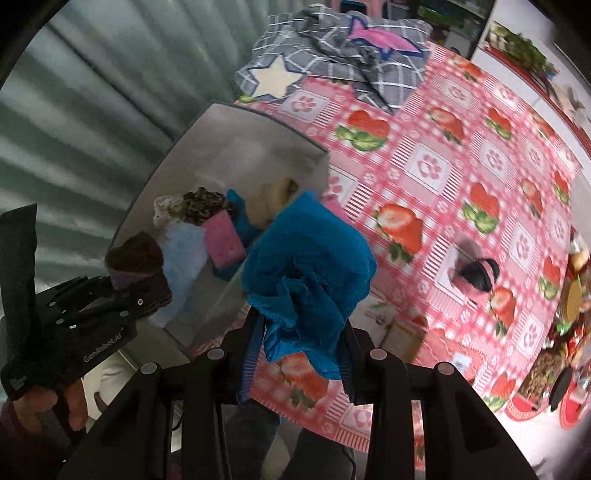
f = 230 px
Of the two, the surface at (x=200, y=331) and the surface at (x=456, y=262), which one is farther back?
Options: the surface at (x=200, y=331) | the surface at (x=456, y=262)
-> the surface at (x=456, y=262)
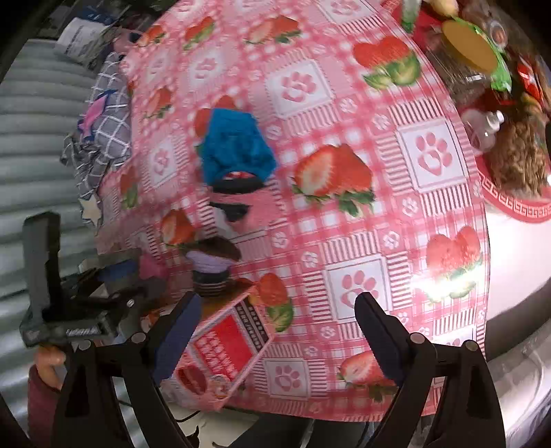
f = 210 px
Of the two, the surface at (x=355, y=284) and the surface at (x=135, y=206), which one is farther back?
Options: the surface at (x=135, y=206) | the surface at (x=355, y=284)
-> the surface at (x=135, y=206)
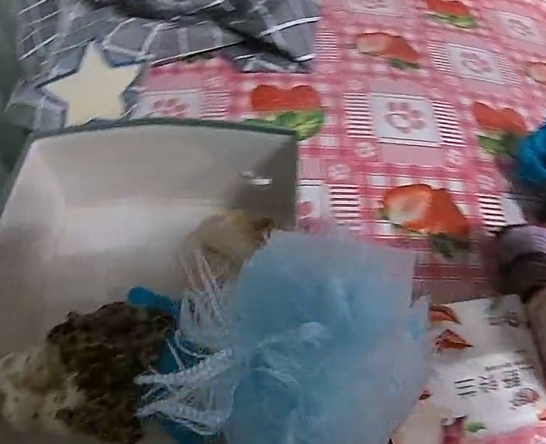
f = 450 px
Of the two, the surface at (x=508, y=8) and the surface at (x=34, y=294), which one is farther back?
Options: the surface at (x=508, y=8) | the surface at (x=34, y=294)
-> the surface at (x=508, y=8)
